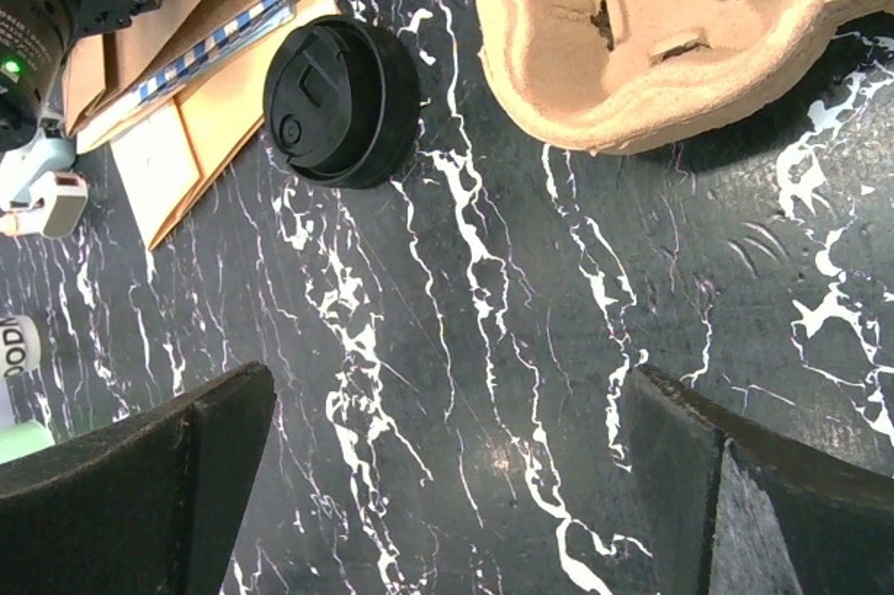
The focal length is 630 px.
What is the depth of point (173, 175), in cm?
46.6
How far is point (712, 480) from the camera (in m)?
0.10
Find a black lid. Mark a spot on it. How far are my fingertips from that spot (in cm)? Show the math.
Where the fingertips would meet: pixel (442, 376), depth ≈ 14.9 cm
Black lid: pixel (344, 80), depth ≈ 30.7 cm
Ahead = object depth - fingertip depth = 30.7 - 14.9 = 15.8 cm
Right of the fingertips ≈ -5.6 cm
Down from the fingertips ≈ -12.5 cm
Straight-line distance = √(ahead² + right² + down²) = √(15.8² + (-5.6)² + (-12.5)²) = 20.9 cm
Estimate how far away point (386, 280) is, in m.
0.36
